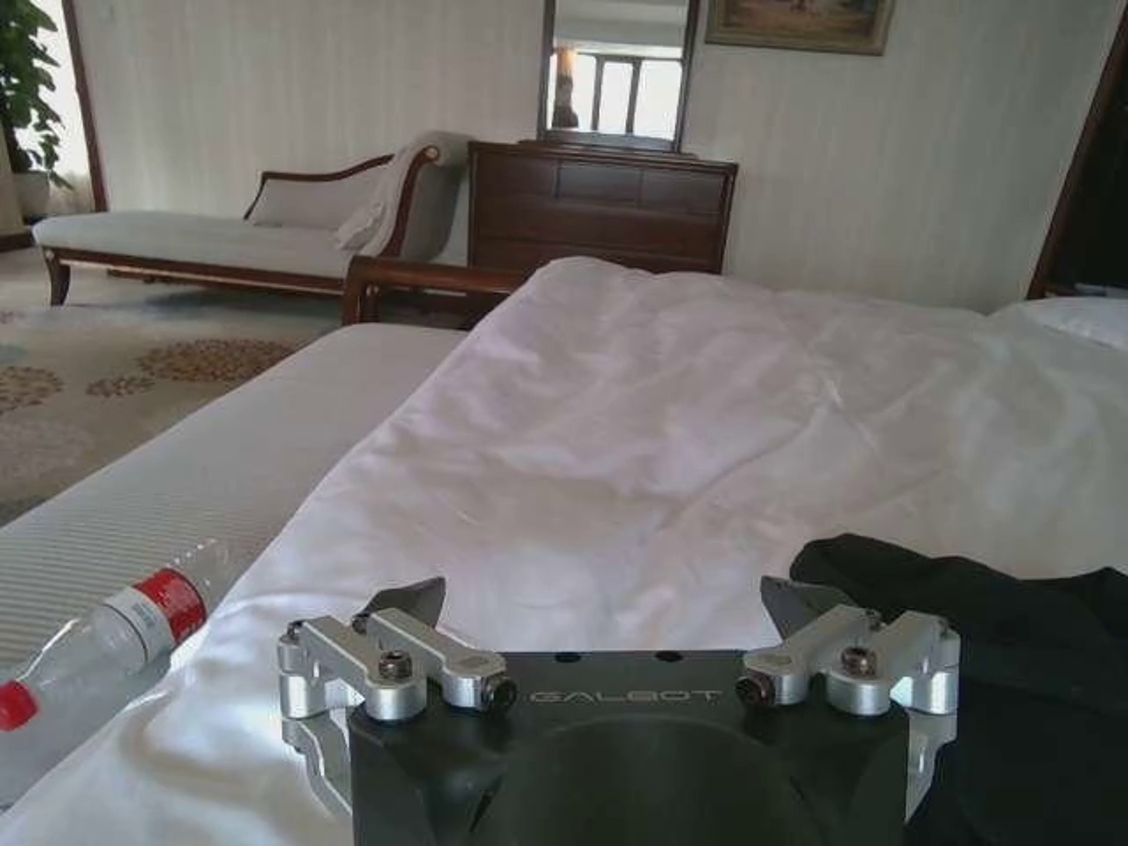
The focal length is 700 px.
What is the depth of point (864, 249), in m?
3.45
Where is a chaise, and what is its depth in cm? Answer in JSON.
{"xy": [385, 207], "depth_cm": 293.4}
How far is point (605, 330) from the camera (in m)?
1.08
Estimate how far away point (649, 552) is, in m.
0.49
